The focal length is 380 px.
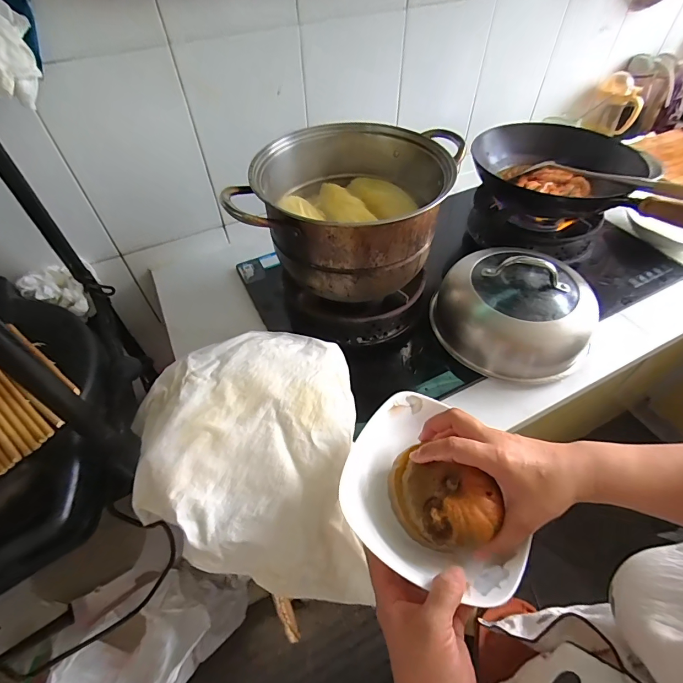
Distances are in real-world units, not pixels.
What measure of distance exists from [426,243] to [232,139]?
40.5cm

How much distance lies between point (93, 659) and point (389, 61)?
4.545 ft

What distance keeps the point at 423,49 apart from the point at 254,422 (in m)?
0.792

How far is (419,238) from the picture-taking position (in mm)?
498

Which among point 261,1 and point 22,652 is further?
point 22,652

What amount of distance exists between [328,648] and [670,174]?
57.39 inches

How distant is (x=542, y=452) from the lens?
1.123ft

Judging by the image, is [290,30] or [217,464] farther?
[290,30]

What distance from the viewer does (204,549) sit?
1.238 ft

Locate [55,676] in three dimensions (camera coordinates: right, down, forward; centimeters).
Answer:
(-48.6, 56.9, 64.8)

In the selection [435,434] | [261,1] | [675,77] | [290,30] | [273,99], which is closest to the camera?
[435,434]

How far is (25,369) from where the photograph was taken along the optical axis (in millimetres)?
317

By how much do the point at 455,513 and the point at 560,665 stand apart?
11.5cm

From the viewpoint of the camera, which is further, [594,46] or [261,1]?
[594,46]

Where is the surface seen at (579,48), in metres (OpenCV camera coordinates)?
(0.570, -0.702, 0.914)

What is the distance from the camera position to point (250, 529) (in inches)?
15.17

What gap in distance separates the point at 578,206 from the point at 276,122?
528 mm

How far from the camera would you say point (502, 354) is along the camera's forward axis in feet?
1.841

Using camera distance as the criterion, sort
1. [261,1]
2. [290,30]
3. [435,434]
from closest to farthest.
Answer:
[435,434] < [261,1] < [290,30]

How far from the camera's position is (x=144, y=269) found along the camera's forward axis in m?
0.747

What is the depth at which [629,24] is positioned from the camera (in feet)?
2.890

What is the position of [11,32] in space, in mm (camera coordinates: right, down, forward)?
(-373, -349, 430)

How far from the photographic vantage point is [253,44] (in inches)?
22.68
